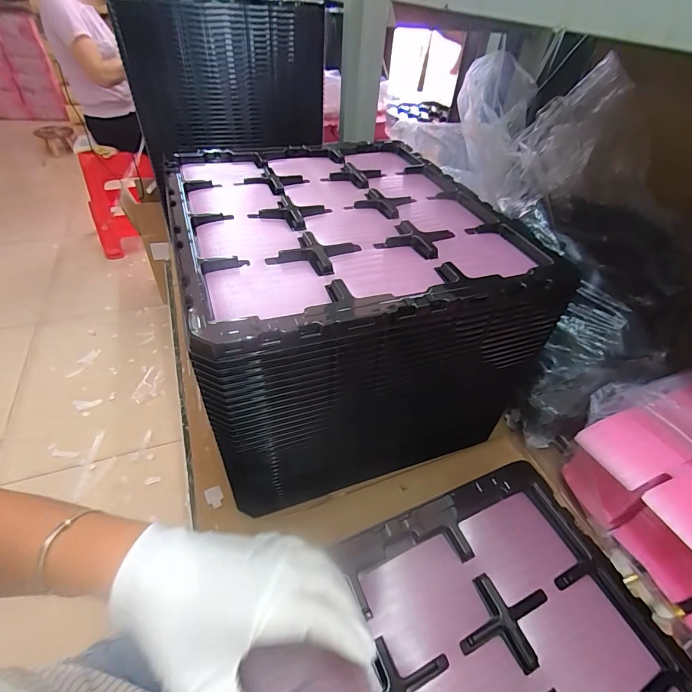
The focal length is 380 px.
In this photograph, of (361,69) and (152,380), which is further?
(152,380)

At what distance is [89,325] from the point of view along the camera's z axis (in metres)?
1.63

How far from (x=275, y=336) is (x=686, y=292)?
0.50m

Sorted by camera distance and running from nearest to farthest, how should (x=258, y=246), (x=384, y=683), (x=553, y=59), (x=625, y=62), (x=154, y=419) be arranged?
1. (x=384, y=683)
2. (x=258, y=246)
3. (x=625, y=62)
4. (x=553, y=59)
5. (x=154, y=419)

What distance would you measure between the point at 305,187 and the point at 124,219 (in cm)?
188.6

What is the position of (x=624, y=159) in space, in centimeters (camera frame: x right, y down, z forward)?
(47.0, -31.4, 63.8)

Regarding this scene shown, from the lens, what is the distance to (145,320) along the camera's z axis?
1.70 m

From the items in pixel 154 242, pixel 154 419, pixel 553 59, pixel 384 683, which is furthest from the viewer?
pixel 154 242

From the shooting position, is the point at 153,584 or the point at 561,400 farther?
the point at 561,400

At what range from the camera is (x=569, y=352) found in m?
0.46

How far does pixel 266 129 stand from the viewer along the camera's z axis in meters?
0.92

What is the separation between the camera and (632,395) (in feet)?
1.40

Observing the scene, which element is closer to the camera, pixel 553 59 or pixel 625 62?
pixel 625 62

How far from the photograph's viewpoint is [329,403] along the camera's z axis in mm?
327

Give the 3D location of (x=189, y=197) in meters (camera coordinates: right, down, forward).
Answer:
(-0.172, -0.163, 0.415)

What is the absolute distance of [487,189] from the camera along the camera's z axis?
2.045 ft

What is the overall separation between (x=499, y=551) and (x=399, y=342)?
0.22 metres

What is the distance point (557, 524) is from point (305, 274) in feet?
1.10

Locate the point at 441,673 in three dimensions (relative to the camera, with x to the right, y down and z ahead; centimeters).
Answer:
(7.1, 24.3, 28.1)

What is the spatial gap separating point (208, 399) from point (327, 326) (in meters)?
0.11

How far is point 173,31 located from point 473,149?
1.791ft

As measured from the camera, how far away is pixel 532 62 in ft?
2.28

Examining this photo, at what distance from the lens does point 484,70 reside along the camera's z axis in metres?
0.69
